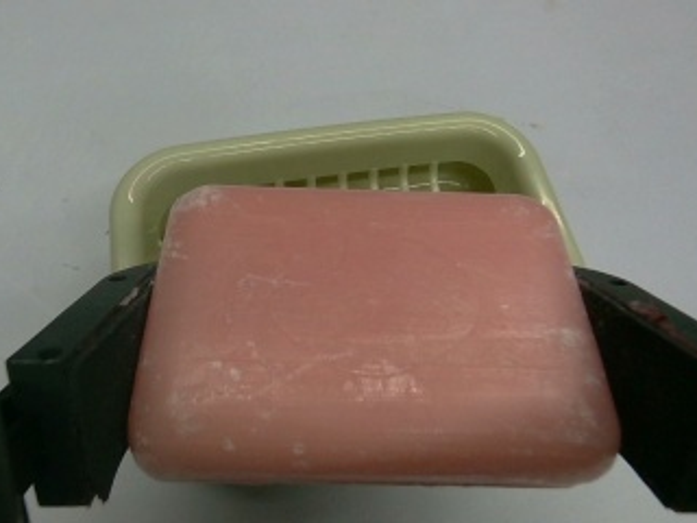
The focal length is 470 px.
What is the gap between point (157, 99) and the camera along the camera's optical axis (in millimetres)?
173

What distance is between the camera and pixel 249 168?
13.4cm

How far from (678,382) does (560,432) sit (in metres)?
0.02

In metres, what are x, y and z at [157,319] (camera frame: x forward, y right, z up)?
(0.073, -0.030, -0.009)

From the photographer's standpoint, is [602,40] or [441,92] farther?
[602,40]

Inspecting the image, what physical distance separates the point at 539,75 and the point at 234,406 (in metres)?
0.19

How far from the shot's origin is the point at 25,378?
0.190 ft

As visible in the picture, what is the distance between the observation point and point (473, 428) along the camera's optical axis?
0.07 m

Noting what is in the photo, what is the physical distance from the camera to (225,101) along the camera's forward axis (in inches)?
6.93

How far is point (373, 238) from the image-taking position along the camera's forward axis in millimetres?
82

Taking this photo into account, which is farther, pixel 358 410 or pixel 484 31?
pixel 484 31

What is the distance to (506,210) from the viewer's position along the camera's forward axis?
0.290 ft

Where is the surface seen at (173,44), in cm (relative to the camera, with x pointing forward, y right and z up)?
(18.3, -7.0, 8.7)

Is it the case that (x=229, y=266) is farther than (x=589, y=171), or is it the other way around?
(x=589, y=171)

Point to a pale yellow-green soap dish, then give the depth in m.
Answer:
[329, 153], 0.138 m

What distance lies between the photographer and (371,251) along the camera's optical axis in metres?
0.08

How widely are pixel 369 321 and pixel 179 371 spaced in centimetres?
2.9

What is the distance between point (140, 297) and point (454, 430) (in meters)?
0.05
